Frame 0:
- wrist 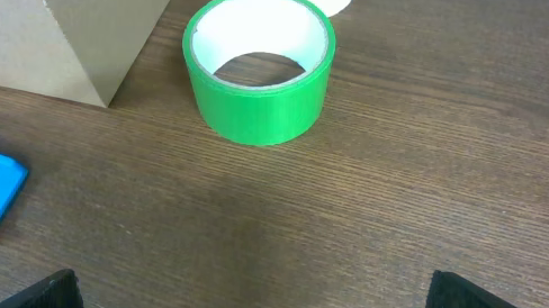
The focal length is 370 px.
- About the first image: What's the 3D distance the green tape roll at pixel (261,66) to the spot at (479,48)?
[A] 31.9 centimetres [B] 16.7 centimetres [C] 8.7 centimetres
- [B]
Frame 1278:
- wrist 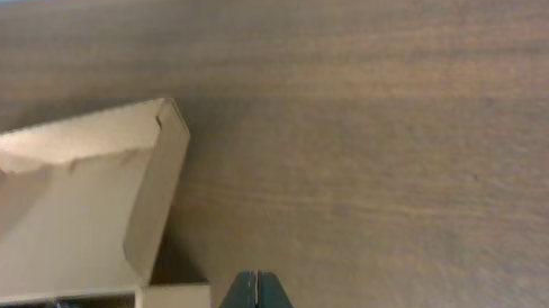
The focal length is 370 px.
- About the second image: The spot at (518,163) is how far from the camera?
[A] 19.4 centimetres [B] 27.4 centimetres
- [B]
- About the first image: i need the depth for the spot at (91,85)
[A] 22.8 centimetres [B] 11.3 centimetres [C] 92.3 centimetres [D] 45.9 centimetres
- [A]
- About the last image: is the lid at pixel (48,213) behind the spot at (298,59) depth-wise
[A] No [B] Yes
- [A]
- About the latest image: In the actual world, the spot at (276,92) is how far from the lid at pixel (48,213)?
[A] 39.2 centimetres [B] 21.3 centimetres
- [B]
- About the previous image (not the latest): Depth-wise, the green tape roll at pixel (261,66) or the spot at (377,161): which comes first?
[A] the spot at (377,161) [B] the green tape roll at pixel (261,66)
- [A]
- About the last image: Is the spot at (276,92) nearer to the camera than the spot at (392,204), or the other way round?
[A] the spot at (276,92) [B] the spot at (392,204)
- [B]
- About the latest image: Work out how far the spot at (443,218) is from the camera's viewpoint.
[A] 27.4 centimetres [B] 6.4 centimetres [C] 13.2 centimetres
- [A]
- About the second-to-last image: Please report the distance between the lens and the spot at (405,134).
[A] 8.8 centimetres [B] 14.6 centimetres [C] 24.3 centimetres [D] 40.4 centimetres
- [C]
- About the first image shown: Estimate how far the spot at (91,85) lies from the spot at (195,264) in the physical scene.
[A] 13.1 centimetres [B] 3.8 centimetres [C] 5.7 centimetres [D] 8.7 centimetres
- [A]
